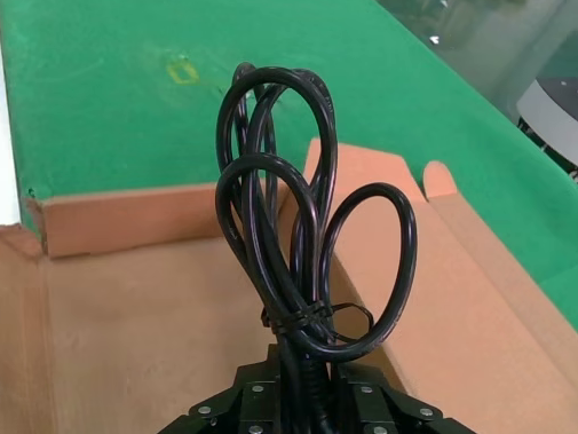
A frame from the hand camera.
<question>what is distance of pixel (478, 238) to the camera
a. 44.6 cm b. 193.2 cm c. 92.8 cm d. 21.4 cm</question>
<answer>a</answer>
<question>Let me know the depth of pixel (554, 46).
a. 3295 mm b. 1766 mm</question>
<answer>a</answer>
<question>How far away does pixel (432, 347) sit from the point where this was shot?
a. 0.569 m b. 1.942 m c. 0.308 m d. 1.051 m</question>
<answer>c</answer>
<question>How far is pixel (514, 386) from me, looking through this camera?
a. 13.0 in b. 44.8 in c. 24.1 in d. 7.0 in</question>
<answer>a</answer>
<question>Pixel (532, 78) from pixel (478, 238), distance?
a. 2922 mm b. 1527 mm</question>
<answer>a</answer>
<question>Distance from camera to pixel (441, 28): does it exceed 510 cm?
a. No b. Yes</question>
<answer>a</answer>
